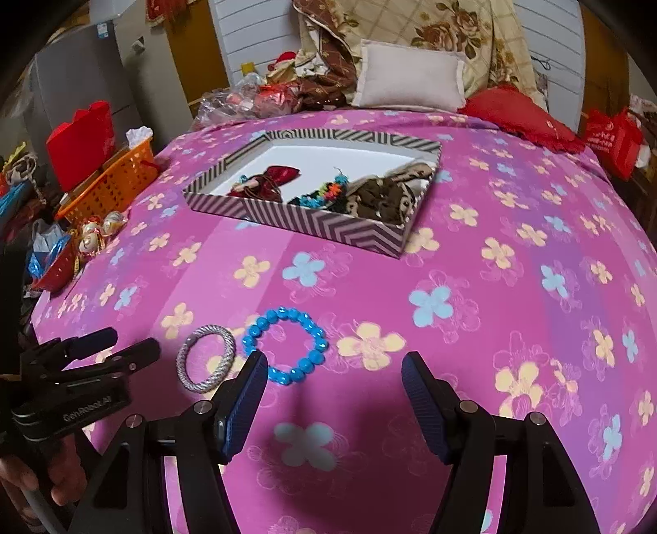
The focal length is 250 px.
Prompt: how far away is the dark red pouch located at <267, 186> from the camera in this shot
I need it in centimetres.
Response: Somewhere near 31.3 cm.

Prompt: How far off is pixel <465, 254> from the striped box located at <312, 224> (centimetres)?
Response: Best guess: 15.1 cm.

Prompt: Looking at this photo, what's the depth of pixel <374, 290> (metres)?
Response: The camera is 0.205 m from pixel <374, 290>.

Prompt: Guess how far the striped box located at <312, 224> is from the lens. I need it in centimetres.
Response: Maybe 23.9 cm.

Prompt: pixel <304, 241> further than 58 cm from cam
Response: No.

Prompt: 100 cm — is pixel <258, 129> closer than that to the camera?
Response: Yes.

